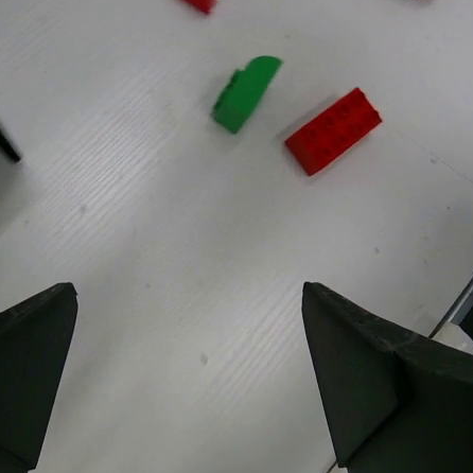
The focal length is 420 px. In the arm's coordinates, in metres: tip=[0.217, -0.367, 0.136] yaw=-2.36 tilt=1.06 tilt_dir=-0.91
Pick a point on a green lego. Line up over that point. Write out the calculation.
Green lego: pixel (243, 92)
Where the gripper would land: (154, 302)
Gap right in the image ≈ 0.050 m
Gap up in the image ≈ 0.129 m
Image right, in the arm's axes = (cos(yaw), sin(yaw)) = (cos(-2.36), sin(-2.36)) = (-0.710, -0.704)
Image up, in the arm's axes = (-sin(yaw), cos(yaw)) = (0.704, -0.710)
Move = gap right × image right + gap up × image up = 0.050 × (-0.710, -0.704) + 0.129 × (0.704, -0.710) = (0.055, -0.127) m
Goal = tip + move = (0.217, -0.367) + (0.055, -0.127) = (0.272, -0.494) m
Length of the move = √(0.055² + (-0.127)²) = 0.138 m
Already lined up (within 0.02 m)? 0.138 ≥ 0.02, so no
